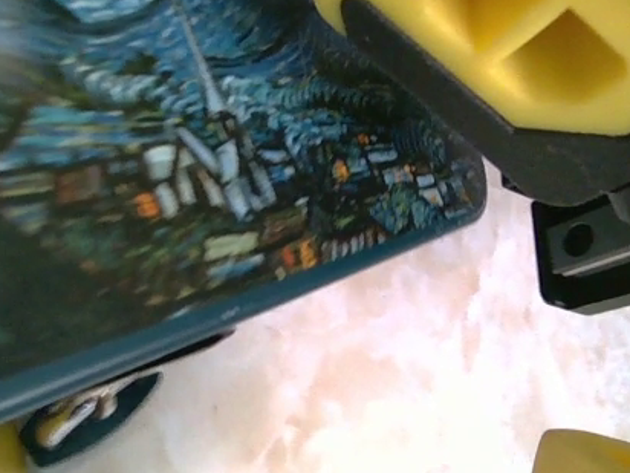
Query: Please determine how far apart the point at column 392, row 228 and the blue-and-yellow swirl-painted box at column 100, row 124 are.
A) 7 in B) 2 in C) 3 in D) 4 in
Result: B) 2 in
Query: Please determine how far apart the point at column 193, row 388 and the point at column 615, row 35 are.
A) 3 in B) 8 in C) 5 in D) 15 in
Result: C) 5 in
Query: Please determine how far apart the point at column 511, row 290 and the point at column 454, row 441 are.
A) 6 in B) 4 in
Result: B) 4 in
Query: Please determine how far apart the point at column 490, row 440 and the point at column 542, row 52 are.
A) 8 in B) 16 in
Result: A) 8 in
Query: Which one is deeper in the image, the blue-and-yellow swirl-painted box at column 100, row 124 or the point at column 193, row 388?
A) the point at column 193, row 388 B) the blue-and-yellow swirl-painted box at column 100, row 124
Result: A) the point at column 193, row 388
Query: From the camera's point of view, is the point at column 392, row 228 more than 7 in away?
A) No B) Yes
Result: A) No
